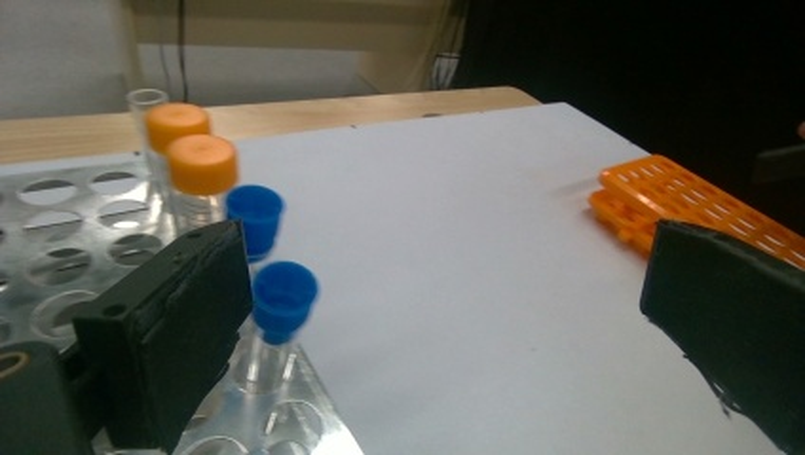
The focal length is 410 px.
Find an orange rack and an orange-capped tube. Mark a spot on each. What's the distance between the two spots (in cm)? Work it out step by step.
Orange rack: pixel (652, 190), depth ≈ 37.4 cm
Orange-capped tube: pixel (202, 156), depth ≈ 12.6 cm
Gap in the image plane ≈ 29.0 cm
Depth gap = 37.4 - 12.6 = 24.8 cm
Distance = sqrt(gap in the image plane^2 + depth gap^2) = sqrt(29.0^2 + 24.8^2) = 38.2 cm
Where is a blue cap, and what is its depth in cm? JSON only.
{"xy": [285, 289], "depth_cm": 10.0}
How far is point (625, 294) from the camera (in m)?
0.332
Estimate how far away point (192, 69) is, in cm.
191.5
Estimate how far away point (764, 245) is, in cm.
35.0
